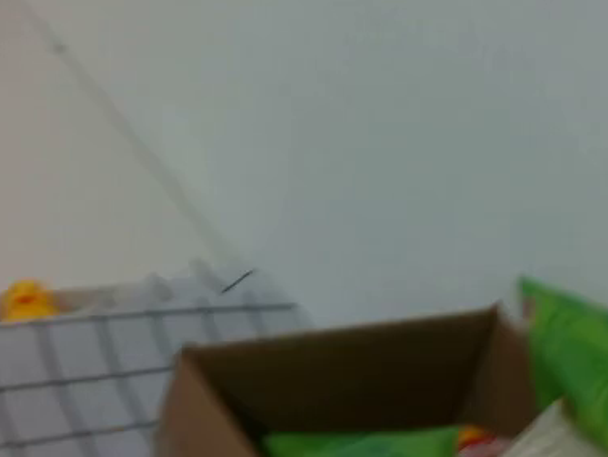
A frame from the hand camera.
The estimated depth of pixel 525,123 from the camera is 52.6 cm.
Of pixel 142,221 and pixel 386,41, the one sitting further away is pixel 142,221.
Seen from the camera, pixel 184,79 lies at a depth of 84.8 cm.
Measured in 3D, the distance from pixel 525,123 to pixel 184,79 is 39.8 cm.
Comparing how far pixel 367,156 and pixel 2,41 are from the camera, the farther is pixel 2,41.
The camera sees pixel 523,45 at a depth of 52.0 cm.
